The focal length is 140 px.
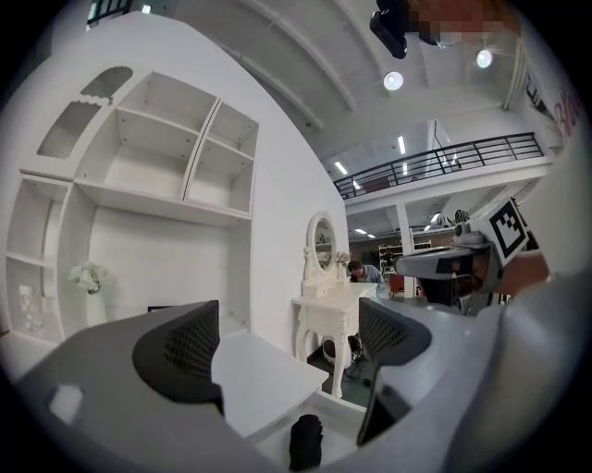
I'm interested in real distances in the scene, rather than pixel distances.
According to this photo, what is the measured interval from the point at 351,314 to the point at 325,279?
0.566 metres

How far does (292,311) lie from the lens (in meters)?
1.046

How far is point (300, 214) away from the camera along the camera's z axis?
1.293 m

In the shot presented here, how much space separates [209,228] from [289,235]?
619mm

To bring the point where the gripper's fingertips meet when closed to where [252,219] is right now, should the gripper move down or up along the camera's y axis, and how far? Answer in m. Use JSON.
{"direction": "up", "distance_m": 0.118}

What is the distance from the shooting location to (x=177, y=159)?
0.543 meters

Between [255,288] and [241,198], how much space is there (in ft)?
1.815

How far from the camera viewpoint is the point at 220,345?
0.383 meters

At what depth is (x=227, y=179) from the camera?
0.770m

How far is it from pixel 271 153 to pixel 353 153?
20.309 feet

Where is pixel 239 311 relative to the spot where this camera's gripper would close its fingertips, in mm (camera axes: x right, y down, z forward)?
(-263, 321, 482)

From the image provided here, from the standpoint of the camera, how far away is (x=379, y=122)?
161.63 inches

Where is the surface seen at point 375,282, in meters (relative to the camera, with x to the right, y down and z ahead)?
(1.117, 0.658, 1.669)

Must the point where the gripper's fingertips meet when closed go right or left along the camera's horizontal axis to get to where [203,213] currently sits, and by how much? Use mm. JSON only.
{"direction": "left", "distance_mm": 360}

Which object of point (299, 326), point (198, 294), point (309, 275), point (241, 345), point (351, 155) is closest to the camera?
point (241, 345)

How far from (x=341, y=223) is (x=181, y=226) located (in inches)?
79.20

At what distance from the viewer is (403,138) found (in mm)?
4432

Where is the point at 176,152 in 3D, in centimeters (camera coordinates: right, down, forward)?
(-56.2, -39.3, 50.0)

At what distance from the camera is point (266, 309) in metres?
0.867

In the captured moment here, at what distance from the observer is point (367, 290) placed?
117.9 cm

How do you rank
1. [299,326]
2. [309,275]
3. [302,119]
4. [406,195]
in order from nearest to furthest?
[299,326]
[309,275]
[406,195]
[302,119]

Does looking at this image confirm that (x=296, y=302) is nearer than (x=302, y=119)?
Yes

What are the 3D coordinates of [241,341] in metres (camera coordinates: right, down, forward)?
(-0.192, 0.411, 0.436)

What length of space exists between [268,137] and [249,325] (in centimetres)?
140.0

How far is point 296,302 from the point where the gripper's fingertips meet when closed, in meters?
1.043

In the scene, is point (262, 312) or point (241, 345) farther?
point (262, 312)

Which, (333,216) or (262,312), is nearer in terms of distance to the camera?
(262,312)
